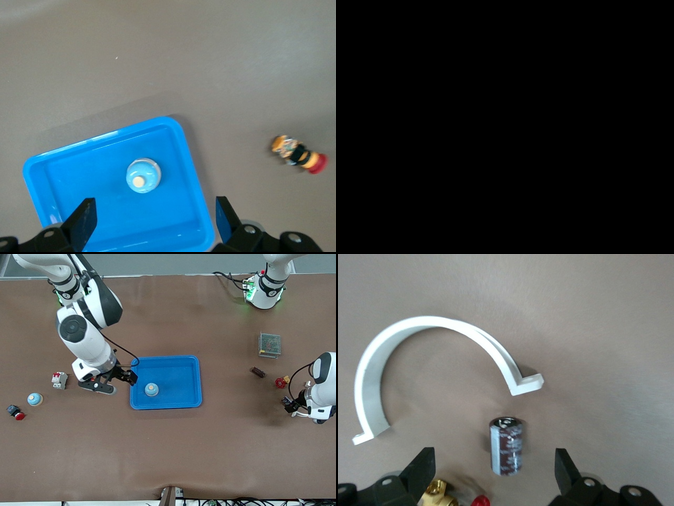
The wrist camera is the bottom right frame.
Query: does the small dark cylindrical electrolytic capacitor at (x=506, y=446) exceed 11 centimetres in distance from the camera
(Y/N)
Result: Y
Query: Tell me whether point (x=533, y=483) is closer to the camera than point (x=493, y=301). (Y/N)
Result: N
Query: Okay, point (x=453, y=306) versus point (x=518, y=490): which one's closer to the camera?
Result: point (x=453, y=306)
Query: I want to know how far point (x=338, y=368) is from the camera.
Result: 21.8 centimetres
Query: Camera-to-point (x=539, y=419) range?
Result: 19.7 centimetres
Query: the camera and point (x=468, y=415) more than 50 centimetres apart? (Y/N)
Result: N
